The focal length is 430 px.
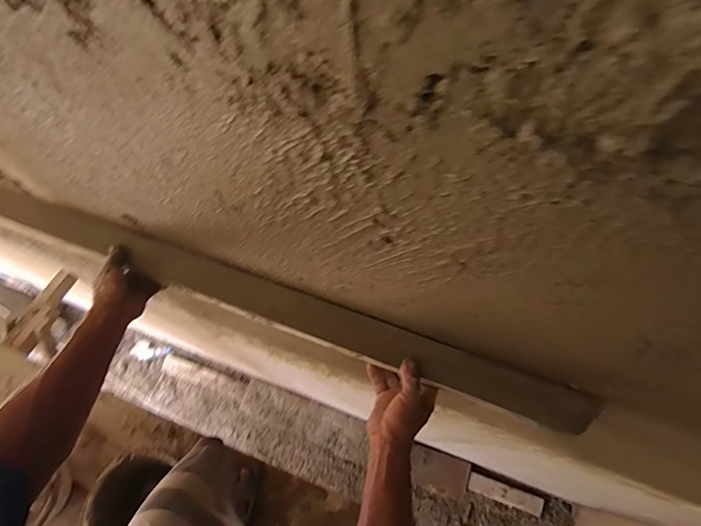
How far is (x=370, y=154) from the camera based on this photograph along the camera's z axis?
28.5 cm

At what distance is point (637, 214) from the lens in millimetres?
249

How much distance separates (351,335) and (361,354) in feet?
0.112

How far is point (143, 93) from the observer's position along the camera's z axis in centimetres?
30.7

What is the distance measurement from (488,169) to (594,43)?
0.091m

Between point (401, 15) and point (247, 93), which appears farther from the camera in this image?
point (247, 93)

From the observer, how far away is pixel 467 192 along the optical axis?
0.937ft

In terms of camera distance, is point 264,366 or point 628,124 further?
point 264,366

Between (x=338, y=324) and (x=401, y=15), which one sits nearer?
(x=401, y=15)

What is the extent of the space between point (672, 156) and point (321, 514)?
1195 millimetres

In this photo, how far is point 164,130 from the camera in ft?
1.138

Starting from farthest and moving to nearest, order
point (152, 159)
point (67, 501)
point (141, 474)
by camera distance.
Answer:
point (67, 501) → point (141, 474) → point (152, 159)

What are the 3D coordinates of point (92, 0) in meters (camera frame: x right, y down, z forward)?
(-0.151, -0.153, 0.242)

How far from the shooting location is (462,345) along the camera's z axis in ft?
1.893

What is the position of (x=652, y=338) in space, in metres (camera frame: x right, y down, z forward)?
(0.262, 0.065, 0.388)

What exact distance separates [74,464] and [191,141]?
1.229 m

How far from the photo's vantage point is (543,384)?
58.0cm

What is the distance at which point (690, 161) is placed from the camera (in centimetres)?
20.2

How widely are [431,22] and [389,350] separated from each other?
0.466 metres

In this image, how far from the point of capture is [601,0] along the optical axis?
0.523 feet

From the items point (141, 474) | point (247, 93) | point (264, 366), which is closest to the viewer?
point (247, 93)

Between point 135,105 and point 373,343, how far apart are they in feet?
1.347

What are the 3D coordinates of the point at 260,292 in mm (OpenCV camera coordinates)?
(-134, 43, 624)
